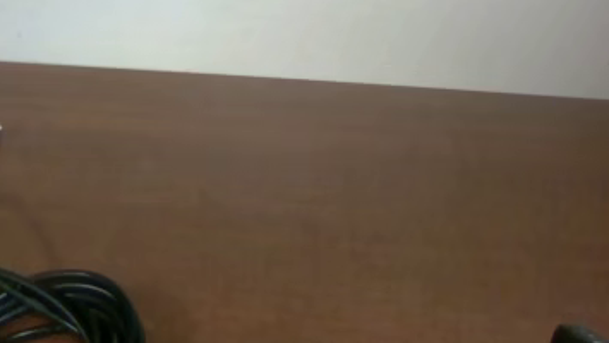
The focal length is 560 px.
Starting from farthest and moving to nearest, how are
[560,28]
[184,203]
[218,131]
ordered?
[560,28] > [218,131] > [184,203]

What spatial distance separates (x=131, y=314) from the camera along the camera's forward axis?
290 millimetres

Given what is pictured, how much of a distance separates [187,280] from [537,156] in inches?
13.42

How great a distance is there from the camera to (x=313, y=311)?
0.336m

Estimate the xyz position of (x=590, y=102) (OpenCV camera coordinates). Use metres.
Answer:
(0.319, -0.078, 0.633)

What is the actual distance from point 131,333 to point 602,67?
572 millimetres

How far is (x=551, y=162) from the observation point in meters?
0.509

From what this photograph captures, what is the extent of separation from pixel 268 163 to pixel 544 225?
22.2 centimetres

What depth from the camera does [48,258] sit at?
0.358 meters

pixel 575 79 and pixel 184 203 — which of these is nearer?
pixel 184 203

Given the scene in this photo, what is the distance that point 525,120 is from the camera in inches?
22.83

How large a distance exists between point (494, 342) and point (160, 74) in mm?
456

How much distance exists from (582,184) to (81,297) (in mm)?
403

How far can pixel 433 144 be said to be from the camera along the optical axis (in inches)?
20.62

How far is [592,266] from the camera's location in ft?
1.280

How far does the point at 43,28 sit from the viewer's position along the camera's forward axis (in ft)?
2.016

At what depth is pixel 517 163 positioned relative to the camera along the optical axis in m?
0.505

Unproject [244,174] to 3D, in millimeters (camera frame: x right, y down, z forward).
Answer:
(-50, 2, 459)

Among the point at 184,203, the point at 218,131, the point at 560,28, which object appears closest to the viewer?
the point at 184,203

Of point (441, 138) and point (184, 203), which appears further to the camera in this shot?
point (441, 138)

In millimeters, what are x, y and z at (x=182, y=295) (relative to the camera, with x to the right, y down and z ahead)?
(-74, 75, 337)

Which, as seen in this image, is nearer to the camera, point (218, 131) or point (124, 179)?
point (124, 179)

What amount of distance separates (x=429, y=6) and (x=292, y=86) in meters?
0.169
